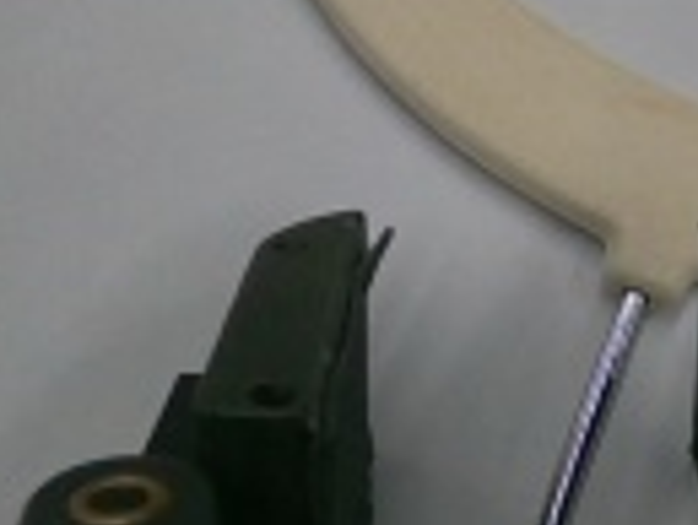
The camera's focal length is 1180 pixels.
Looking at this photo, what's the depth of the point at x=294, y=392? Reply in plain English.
It's about 7.4 cm away.

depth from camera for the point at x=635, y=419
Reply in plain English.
The camera is 11.2 cm from the point at x=635, y=419.

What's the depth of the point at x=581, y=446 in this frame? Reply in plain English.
The camera is 11.1 cm from the point at x=581, y=446.

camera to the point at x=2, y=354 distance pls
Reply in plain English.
Roughly 11.4 cm from the viewpoint.

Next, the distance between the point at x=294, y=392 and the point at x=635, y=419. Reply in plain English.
I'd say 5.0 cm.

